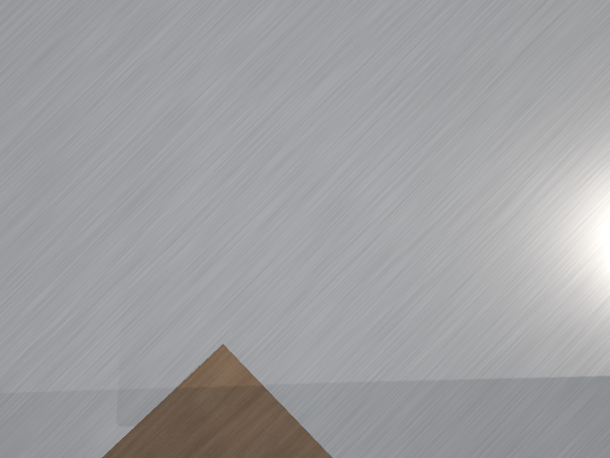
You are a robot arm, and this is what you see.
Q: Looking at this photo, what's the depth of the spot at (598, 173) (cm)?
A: 13.7 cm
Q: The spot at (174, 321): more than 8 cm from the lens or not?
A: yes
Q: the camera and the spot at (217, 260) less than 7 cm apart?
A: no
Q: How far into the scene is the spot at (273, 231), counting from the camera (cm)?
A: 13.2 cm
